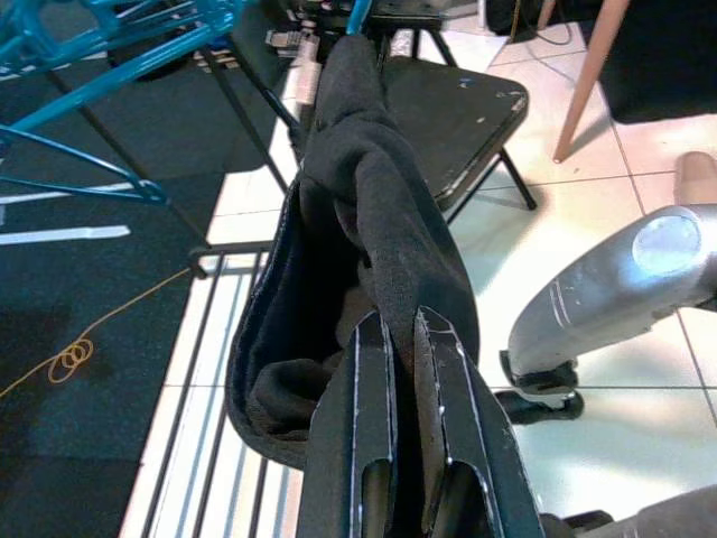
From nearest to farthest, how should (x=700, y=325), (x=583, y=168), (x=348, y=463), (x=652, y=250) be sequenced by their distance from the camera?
(x=348, y=463)
(x=652, y=250)
(x=700, y=325)
(x=583, y=168)

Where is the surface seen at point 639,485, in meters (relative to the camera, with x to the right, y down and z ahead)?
(0.451, 0.355, 0.733)

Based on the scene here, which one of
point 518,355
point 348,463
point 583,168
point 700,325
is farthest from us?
point 583,168

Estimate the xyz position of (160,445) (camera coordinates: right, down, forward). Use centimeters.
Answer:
(-43.9, 39.0, 99.0)

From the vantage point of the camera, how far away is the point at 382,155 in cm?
15.4

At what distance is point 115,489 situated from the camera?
0.95m

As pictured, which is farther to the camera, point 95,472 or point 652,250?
point 95,472

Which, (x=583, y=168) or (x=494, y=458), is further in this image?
(x=583, y=168)

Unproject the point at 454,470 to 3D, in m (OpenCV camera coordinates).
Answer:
(0.013, 0.029, 0.065)

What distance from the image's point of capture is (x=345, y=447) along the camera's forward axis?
6.8cm

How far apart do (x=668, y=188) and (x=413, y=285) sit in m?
1.17

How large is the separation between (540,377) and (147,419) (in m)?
0.85

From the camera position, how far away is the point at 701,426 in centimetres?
74.6

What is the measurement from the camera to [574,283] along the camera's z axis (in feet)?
1.49

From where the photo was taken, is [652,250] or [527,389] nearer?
[652,250]

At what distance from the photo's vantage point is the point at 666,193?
1035mm

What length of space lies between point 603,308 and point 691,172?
2.569 ft

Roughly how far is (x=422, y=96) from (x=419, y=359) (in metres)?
0.91

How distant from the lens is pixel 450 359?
0.08m

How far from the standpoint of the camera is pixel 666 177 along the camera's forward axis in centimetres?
105.6

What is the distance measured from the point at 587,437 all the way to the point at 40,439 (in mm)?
1170

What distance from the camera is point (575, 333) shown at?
467mm

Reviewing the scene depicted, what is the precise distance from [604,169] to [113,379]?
4.263ft
